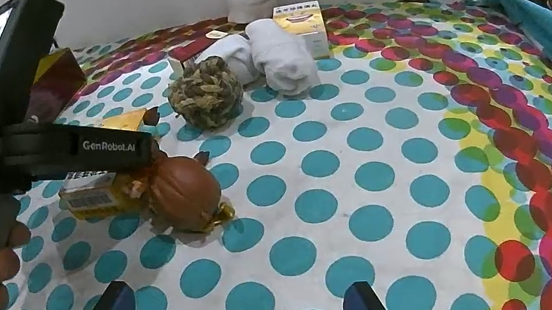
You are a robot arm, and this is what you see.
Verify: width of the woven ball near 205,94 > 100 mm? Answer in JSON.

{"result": false}

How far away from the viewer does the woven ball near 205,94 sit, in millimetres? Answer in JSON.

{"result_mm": 242}

